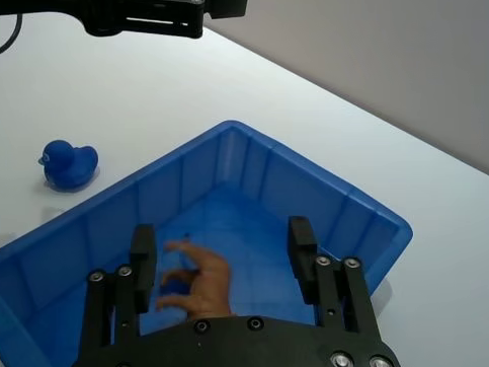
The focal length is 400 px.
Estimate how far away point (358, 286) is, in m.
0.139
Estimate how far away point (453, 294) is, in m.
0.324
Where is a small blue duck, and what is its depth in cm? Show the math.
Pixel: (68, 164)
Endpoints: (38, 159), (94, 172)
Size in pixels = sqrt((94 - 38)^2 + (172 - 159)^2) = 57 px
Real size: about 5.1 cm
Depth = focal length * real size / size in pixels = 400 * 5.1 / 57 = 35.8 cm
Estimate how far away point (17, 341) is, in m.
0.201
